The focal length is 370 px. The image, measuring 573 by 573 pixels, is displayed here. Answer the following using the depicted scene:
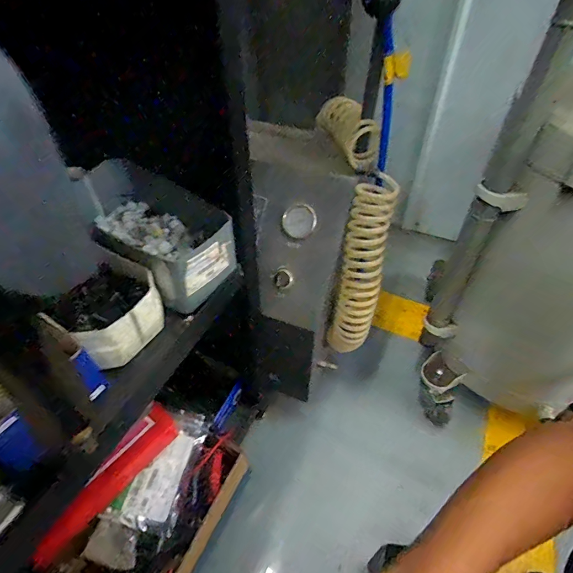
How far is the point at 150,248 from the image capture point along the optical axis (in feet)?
1.487

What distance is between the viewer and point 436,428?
80.4 cm

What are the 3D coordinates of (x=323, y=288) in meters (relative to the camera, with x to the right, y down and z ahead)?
(0.066, 0.004, 0.660)

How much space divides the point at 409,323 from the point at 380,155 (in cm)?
64.8

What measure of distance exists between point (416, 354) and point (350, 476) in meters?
0.304

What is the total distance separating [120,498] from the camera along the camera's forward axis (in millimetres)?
564

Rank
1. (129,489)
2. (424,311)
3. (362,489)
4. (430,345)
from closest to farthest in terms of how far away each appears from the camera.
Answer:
1. (129,489)
2. (362,489)
3. (430,345)
4. (424,311)

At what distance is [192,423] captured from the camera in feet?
2.118

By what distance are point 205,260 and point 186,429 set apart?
1.190 feet

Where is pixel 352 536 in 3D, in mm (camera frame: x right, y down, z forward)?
(123, 466, 691)

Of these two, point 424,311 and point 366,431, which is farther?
point 424,311

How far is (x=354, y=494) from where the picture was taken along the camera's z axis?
0.728 meters

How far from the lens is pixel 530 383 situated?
0.737m

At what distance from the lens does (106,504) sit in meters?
0.553

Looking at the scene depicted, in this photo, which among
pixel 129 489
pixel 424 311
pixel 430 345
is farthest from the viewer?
pixel 424 311

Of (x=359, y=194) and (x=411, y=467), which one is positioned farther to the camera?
(x=411, y=467)

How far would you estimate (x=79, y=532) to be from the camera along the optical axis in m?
0.527

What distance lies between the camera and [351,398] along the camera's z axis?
0.813 m

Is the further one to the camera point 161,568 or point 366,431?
point 366,431

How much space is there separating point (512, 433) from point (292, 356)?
1.586ft

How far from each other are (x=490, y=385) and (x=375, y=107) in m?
0.605

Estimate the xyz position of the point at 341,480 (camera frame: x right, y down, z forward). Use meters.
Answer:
(0.109, 0.386, 0.738)

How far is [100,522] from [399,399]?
0.604 metres
